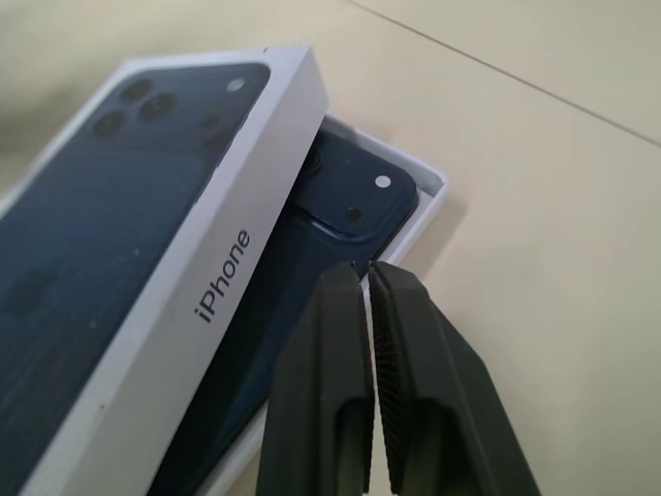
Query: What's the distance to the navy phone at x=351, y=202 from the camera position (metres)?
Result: roughly 0.165 metres
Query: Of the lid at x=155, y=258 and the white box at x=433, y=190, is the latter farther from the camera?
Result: yes
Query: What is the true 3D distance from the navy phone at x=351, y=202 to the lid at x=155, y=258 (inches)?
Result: roughly 3.2 inches
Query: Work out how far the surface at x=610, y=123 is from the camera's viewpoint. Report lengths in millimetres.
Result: roughly 220 millimetres
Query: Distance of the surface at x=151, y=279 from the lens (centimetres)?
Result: roughly 10.8 centimetres
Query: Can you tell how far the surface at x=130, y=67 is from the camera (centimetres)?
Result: roughly 18.9 centimetres
